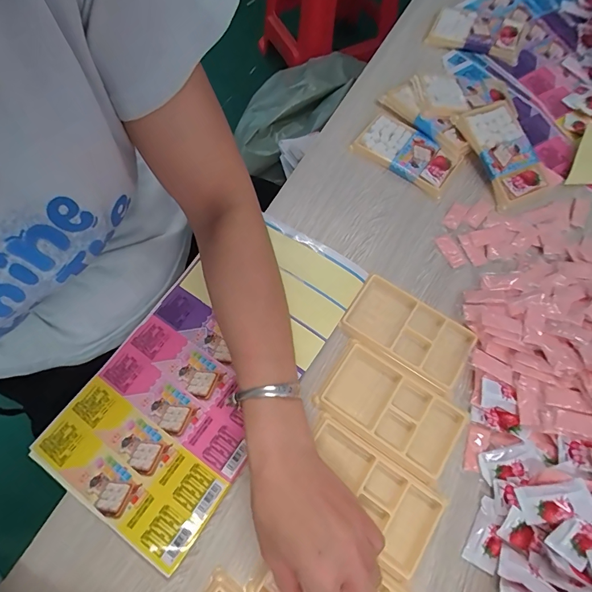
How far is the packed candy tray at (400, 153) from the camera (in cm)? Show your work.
Endpoints: (365, 128), (449, 177)
Real size ≈ 12.5 cm
Size in pixels = √((449 − 365)² + (177 − 128)²) = 97 px
Focal length ≈ 380 px
Depth = focal length × real size ÷ size in pixels = 380 × 12.5 ÷ 97 = 49.0 cm
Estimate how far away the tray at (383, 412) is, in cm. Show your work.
Endpoints: (333, 368), (450, 451)
Real size ≈ 13.8 cm
Size in pixels = √((450 − 333)² + (451 − 368)²) = 143 px
Depth = focal length × real size ÷ size in pixels = 380 × 13.8 ÷ 143 = 36.7 cm
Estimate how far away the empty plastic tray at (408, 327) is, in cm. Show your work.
Endpoints: (354, 299), (464, 367)
Real size ≈ 13.5 cm
Size in pixels = √((464 − 354)² + (367 − 299)²) = 129 px
Depth = focal length × real size ÷ size in pixels = 380 × 13.5 ÷ 129 = 39.8 cm
